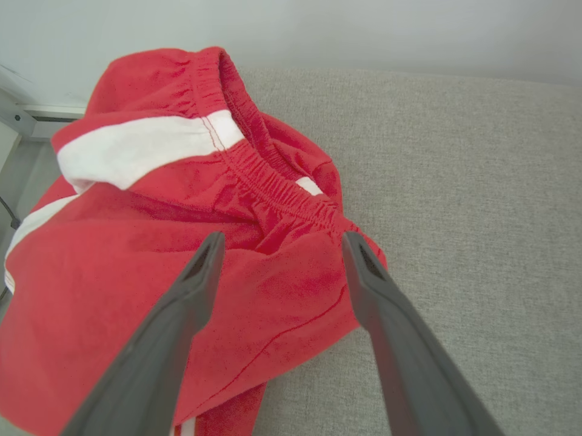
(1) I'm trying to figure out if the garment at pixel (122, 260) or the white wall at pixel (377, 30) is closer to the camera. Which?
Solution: The garment
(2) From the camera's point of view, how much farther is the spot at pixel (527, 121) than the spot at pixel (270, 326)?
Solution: About 82 mm
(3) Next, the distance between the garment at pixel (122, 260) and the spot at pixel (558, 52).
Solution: About 488 mm
